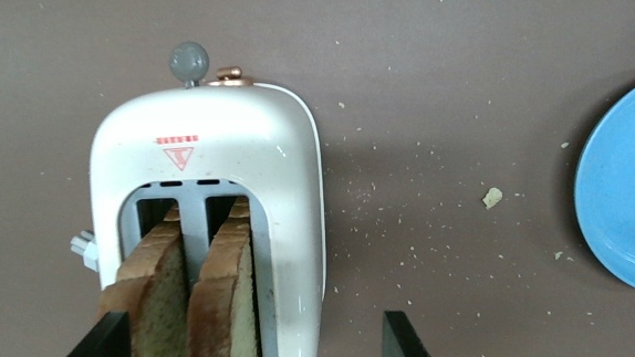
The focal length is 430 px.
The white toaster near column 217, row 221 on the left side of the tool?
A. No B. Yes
B.
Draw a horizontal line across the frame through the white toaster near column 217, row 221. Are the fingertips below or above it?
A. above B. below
B.
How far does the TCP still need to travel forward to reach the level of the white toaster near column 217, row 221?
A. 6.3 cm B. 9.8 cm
B.
